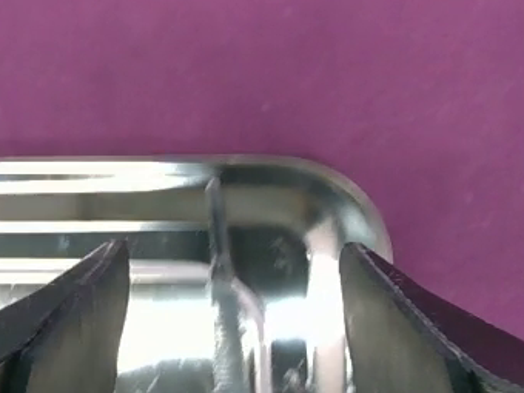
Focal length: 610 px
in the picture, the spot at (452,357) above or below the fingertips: below
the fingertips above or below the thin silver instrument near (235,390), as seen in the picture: above
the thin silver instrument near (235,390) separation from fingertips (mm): 66
